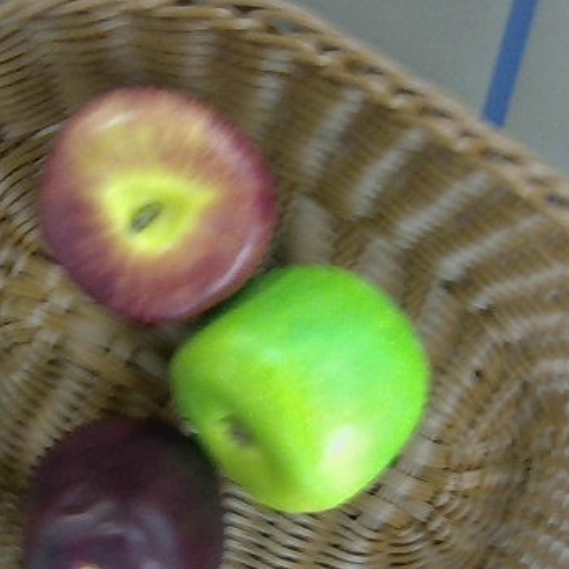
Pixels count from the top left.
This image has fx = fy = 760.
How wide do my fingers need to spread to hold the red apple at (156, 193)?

~0.070 m

